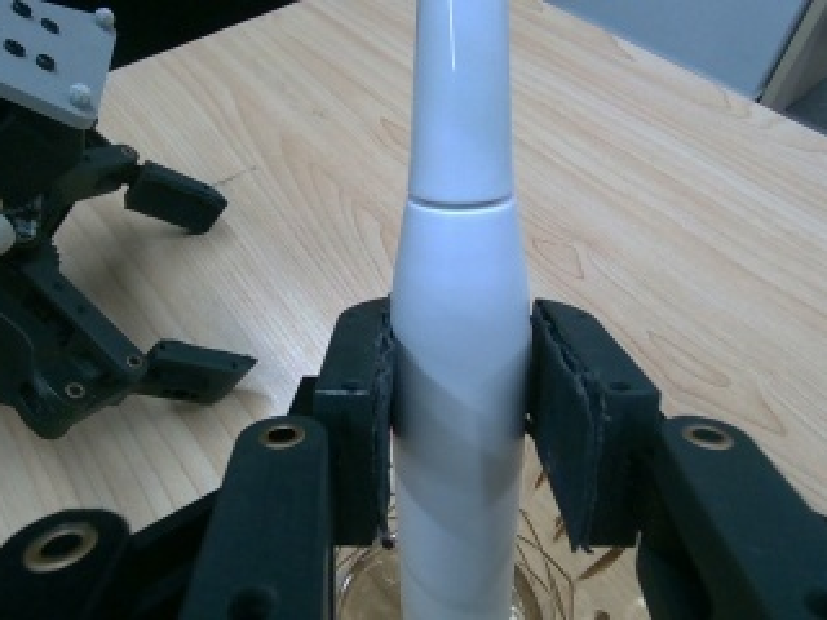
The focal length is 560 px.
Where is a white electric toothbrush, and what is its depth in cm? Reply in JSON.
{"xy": [458, 306], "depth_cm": 8.5}
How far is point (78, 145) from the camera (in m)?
0.161
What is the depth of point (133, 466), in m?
0.206
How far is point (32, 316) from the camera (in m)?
0.160
